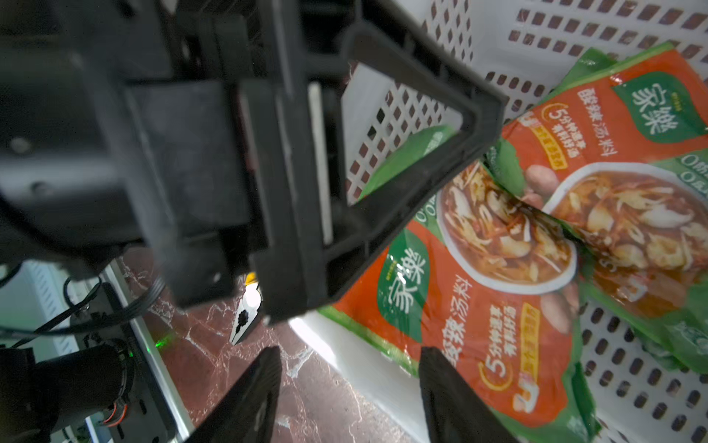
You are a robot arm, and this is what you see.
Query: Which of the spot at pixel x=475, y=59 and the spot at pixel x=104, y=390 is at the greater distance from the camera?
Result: The spot at pixel x=104, y=390 is farther.
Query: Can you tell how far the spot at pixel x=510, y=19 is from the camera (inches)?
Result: Close to 7.0 in.
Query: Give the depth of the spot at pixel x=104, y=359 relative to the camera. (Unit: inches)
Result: I'd say 10.4 in.
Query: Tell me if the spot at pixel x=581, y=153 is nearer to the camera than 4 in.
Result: no
